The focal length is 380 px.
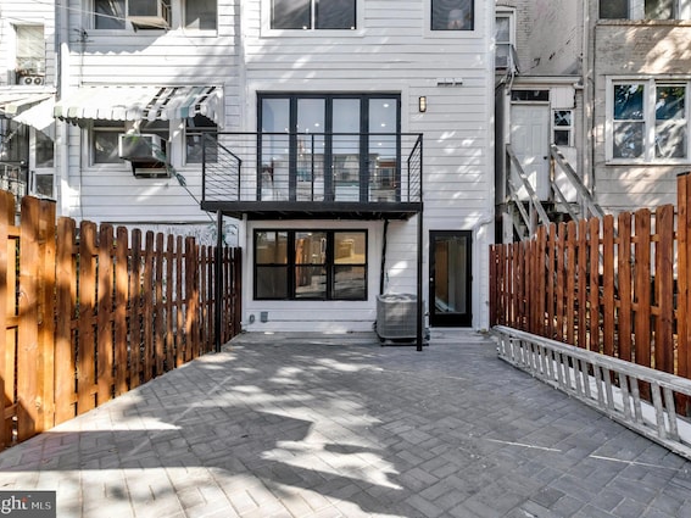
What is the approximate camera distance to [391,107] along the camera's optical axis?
9261mm

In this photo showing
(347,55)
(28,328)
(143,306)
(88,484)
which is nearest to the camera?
(88,484)

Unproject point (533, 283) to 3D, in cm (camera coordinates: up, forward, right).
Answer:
(-42, 642, 328)

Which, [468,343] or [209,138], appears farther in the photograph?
[209,138]

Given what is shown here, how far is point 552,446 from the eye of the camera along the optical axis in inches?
130

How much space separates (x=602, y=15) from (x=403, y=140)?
641 centimetres

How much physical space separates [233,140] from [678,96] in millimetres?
11482

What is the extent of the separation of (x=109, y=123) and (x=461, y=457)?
1074 cm

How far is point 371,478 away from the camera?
2.85 meters

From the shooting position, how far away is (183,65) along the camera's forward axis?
941 centimetres

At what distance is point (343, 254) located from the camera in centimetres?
925

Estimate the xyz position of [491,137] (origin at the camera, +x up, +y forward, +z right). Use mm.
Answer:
(2977, 9042, 3582)

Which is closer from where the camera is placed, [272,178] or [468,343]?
[468,343]

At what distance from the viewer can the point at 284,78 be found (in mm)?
9239

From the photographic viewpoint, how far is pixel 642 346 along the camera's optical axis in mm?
4065

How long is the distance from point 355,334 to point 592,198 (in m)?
6.45

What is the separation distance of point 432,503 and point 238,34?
34.1 ft

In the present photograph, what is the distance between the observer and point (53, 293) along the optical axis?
12.7 feet

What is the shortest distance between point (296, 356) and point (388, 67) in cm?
709

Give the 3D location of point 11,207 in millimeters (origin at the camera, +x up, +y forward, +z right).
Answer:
(452, 3461, -2939)

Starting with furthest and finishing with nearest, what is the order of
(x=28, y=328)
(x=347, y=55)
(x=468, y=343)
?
(x=347, y=55), (x=468, y=343), (x=28, y=328)

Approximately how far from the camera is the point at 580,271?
5061 millimetres

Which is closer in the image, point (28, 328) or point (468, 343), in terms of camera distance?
point (28, 328)
